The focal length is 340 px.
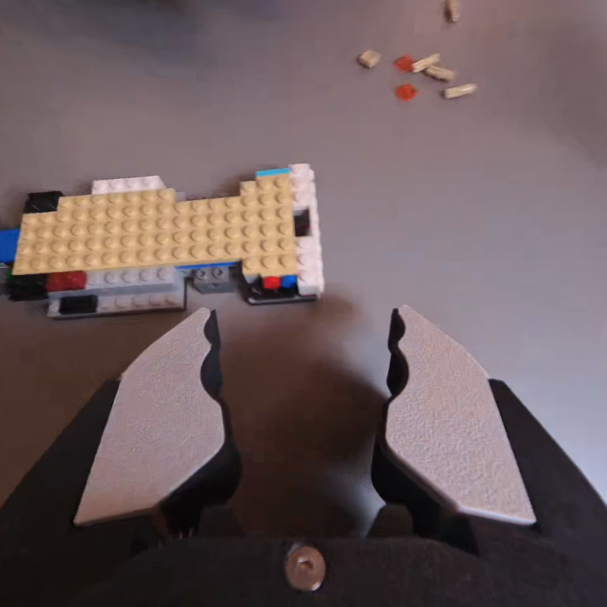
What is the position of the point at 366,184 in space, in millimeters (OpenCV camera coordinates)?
(34, -63, 190)

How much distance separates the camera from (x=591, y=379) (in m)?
0.148

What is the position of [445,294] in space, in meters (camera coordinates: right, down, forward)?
(0.069, -0.003, 0.165)

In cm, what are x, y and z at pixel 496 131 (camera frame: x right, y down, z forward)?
(10.9, -9.5, 19.9)

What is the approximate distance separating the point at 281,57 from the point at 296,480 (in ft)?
0.800

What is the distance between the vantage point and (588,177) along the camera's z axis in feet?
0.609

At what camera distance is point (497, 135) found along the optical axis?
0.198 m

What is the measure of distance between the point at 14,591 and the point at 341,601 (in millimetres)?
48

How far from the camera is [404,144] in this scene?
0.198 meters

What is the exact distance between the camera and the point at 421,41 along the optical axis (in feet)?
0.740

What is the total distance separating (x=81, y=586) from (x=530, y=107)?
0.897 ft

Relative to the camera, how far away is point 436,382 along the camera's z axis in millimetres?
88

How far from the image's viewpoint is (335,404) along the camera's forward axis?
0.488 ft

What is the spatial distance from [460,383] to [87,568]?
0.283 feet

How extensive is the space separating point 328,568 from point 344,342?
11.5 cm

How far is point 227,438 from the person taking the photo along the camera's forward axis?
0.072 meters

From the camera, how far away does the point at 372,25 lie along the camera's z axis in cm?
23.2
